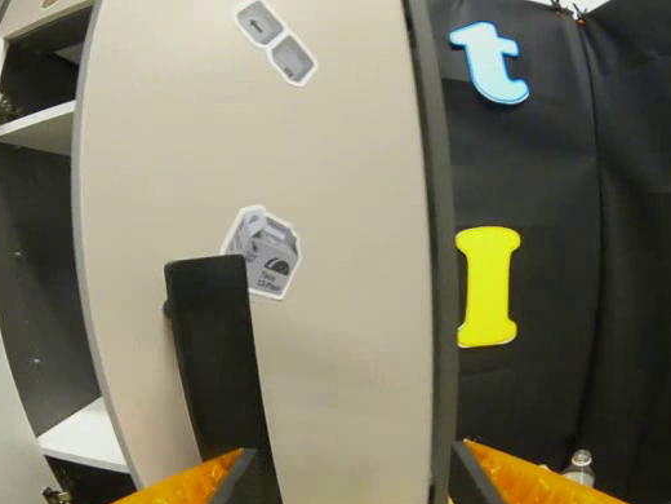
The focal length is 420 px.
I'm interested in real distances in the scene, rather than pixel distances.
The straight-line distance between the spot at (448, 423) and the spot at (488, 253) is 27.9 inches.
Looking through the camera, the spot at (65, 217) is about 21.2 inches away.
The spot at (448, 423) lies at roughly 13.1 inches from the camera.
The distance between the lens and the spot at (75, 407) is 19.8 inches.
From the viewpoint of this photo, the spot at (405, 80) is 12.3 inches away.
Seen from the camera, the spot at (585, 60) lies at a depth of 37.7 inches.
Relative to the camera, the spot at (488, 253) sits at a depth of 37.9 inches.
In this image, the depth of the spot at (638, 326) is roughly 32.7 inches.
